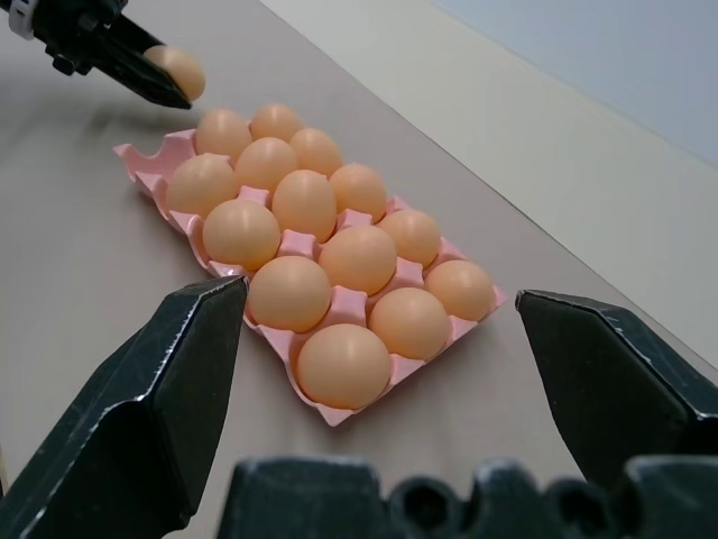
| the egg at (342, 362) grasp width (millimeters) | 43 |
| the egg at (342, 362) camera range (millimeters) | 197 |
